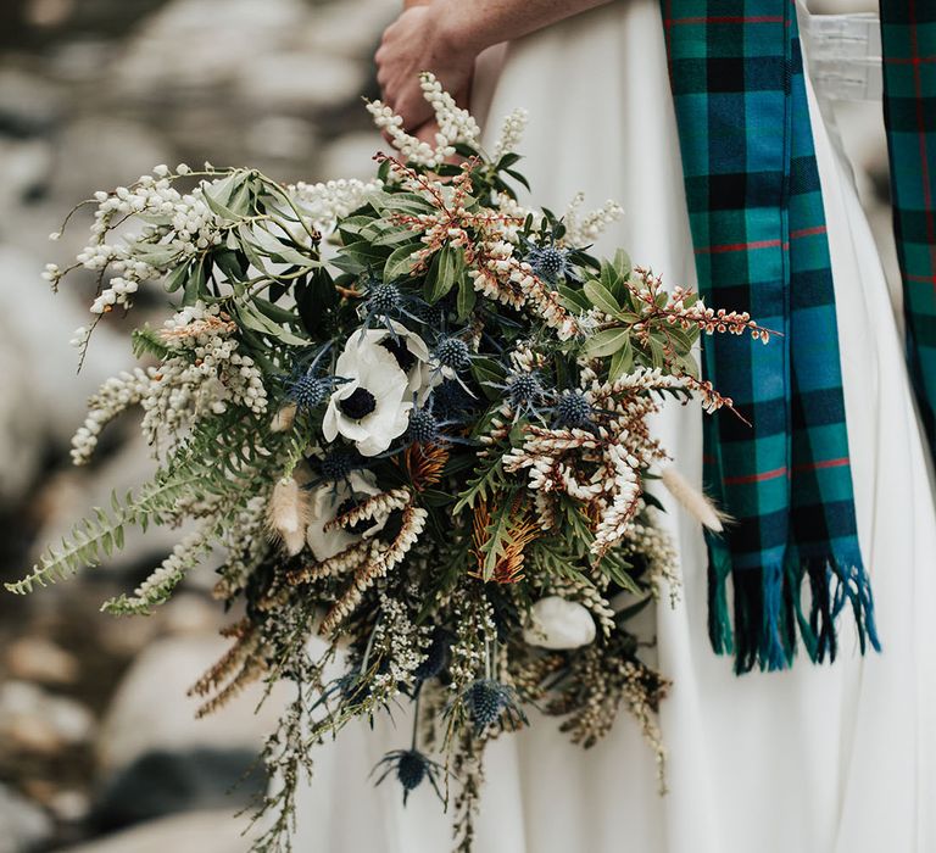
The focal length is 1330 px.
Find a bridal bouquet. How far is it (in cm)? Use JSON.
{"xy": [399, 446], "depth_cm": 88.5}
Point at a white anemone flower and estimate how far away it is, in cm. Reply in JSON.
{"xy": [368, 397], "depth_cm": 85.7}
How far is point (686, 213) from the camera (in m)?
1.001
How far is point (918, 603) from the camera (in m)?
0.991
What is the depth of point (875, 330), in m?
1.031
